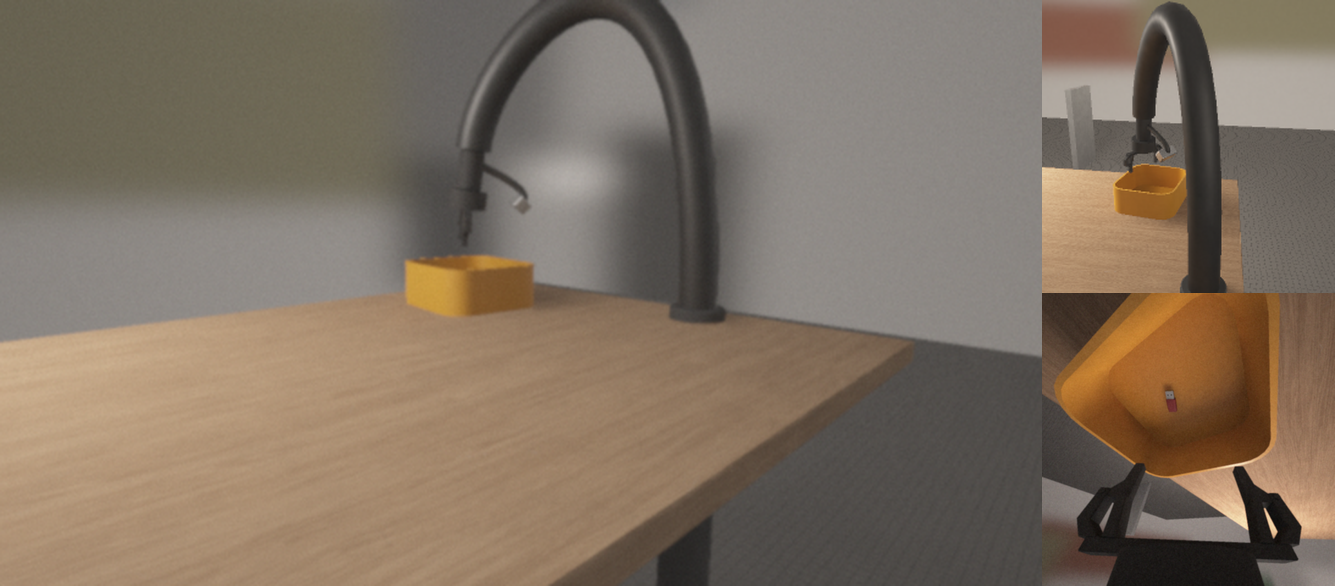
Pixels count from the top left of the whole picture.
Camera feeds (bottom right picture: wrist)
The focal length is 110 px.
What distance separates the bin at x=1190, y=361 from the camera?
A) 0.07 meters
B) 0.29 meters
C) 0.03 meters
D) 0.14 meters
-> D)
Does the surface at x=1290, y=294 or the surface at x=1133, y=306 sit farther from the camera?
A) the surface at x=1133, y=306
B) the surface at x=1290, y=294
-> B)
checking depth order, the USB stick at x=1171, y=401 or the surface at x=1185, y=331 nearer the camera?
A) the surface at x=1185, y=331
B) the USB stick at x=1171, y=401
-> A)
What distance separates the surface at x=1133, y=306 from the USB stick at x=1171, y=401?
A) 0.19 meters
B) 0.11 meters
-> B)
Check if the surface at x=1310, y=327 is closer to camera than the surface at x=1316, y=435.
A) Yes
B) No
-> A)
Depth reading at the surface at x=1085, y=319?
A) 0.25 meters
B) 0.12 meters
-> B)
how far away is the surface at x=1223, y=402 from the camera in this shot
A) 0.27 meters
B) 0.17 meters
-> B)
